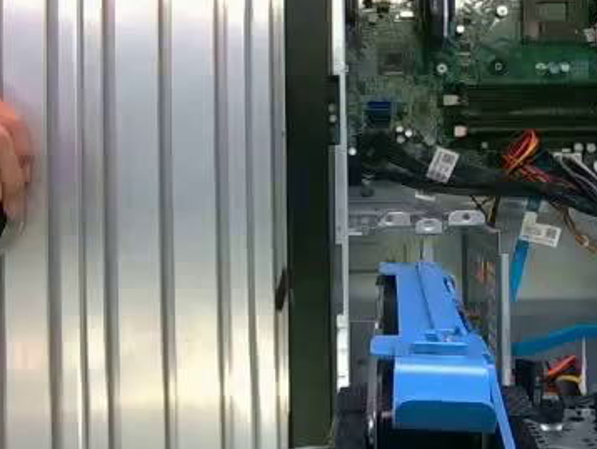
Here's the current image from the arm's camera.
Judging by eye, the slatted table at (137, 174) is 0.48 m from the camera.
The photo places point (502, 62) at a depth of 0.43 m.
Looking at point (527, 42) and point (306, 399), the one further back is point (527, 42).
